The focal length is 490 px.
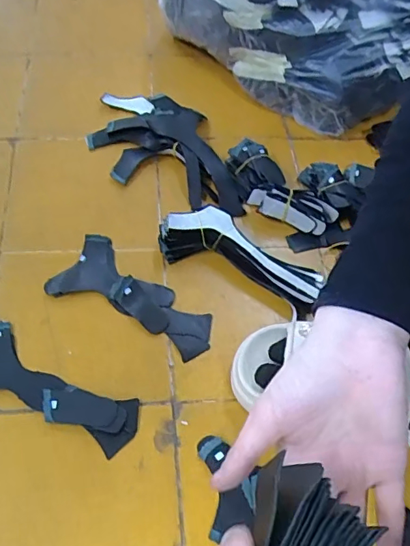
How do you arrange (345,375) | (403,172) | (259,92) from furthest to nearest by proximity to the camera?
(259,92)
(403,172)
(345,375)

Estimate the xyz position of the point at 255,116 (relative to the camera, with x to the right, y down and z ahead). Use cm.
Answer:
(7.5, -23.5, 75.6)

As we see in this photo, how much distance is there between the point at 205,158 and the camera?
27.08 inches

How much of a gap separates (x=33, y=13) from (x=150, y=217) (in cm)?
56.0

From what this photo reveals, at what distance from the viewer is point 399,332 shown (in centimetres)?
29.6

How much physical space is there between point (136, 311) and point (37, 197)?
0.216 m

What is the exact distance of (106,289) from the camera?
1.856 ft

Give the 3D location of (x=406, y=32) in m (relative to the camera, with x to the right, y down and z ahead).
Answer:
(0.259, -0.309, 0.658)

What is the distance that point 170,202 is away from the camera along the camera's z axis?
650mm

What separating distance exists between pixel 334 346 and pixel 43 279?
387 millimetres

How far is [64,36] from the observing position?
982 mm

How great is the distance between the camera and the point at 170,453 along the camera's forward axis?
0.479 m

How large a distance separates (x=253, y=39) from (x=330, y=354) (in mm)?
557

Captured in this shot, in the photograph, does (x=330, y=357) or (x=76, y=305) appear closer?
(x=330, y=357)

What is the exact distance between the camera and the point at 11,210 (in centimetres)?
61.8

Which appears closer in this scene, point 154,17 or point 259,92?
point 259,92

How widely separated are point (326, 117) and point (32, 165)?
421mm

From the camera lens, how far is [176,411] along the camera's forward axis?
502mm

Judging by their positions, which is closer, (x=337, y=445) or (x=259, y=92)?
(x=337, y=445)

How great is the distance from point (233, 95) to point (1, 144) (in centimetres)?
35.0

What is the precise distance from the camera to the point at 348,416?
0.970ft

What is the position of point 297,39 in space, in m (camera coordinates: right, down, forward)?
(0.122, -0.310, 0.672)

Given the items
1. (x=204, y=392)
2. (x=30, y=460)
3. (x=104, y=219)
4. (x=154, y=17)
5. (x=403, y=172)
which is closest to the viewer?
(x=403, y=172)
